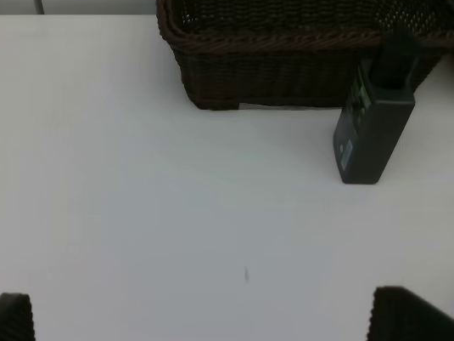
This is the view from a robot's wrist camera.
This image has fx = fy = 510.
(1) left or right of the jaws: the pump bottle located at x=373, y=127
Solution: From what I can see, right.
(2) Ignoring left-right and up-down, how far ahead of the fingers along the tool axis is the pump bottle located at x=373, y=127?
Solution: Around 30cm forward.
